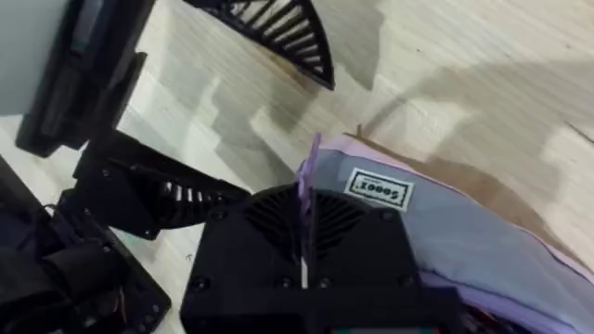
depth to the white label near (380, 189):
8 in
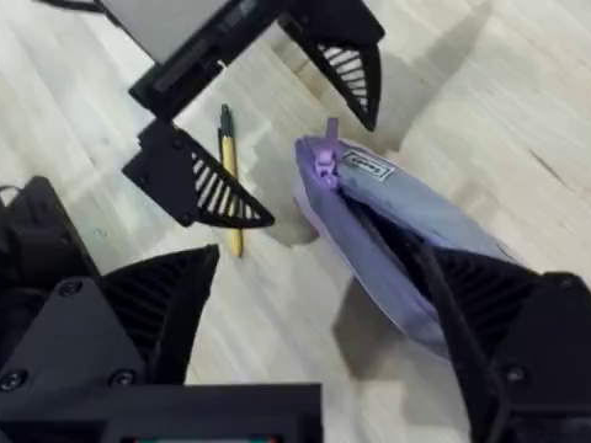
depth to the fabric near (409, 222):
11 in
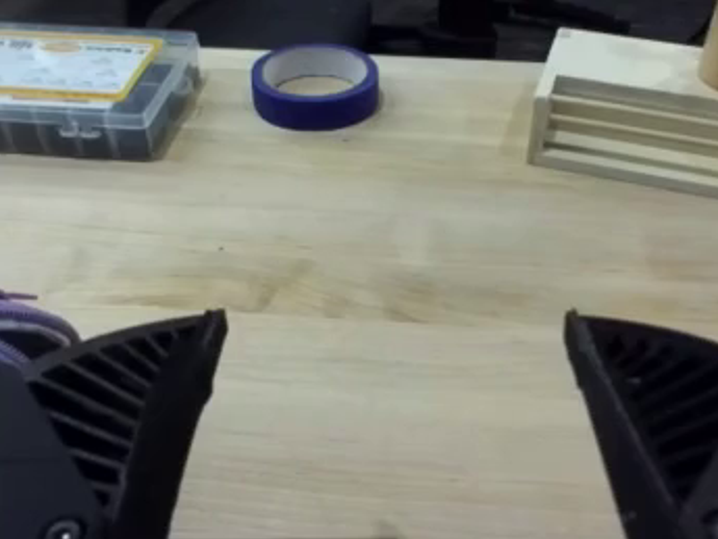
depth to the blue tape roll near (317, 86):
23 in
